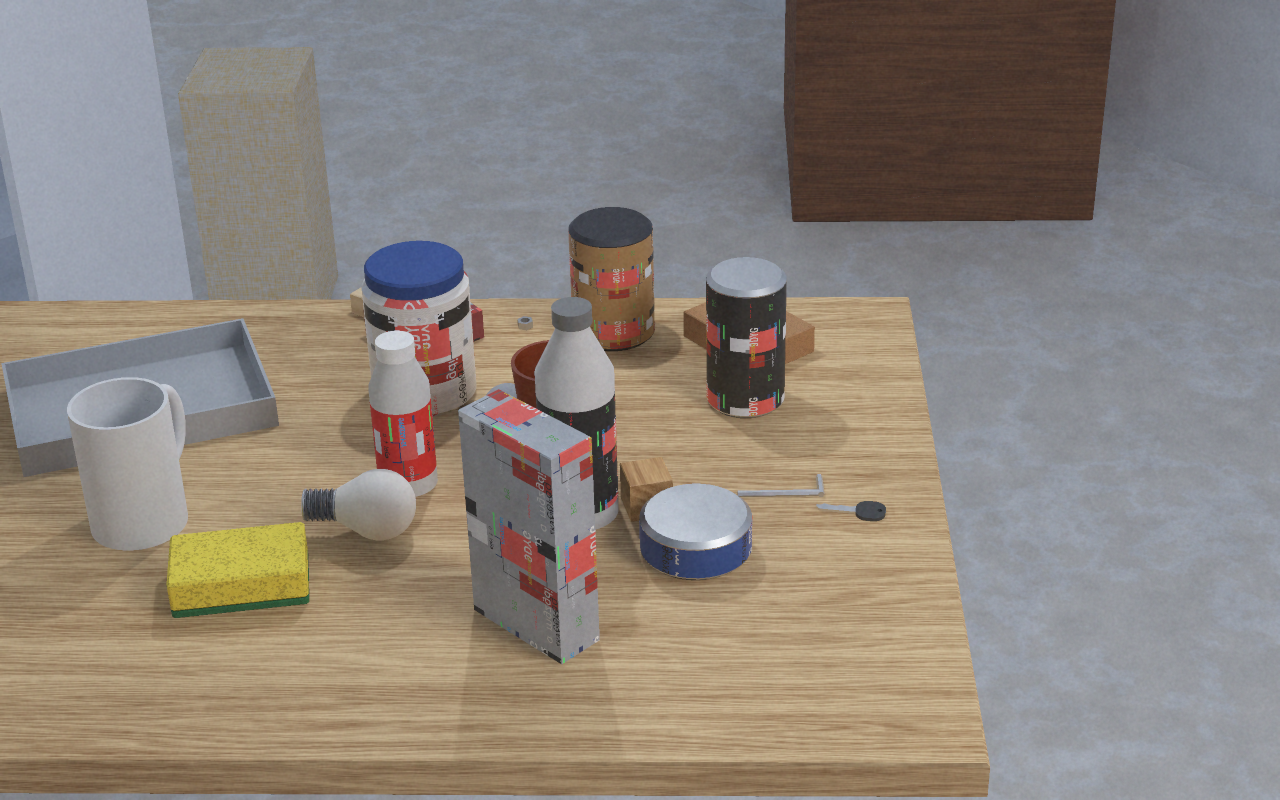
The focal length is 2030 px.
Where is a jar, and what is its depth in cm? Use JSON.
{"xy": [425, 310], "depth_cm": 165.6}
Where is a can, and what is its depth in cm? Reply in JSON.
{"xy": [614, 274], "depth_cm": 175.8}
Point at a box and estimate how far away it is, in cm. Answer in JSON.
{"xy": [531, 524], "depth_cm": 138.7}
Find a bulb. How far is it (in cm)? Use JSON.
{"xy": [365, 504], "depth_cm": 153.1}
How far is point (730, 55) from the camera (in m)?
4.858
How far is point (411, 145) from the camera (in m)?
4.456
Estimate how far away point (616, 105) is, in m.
4.618
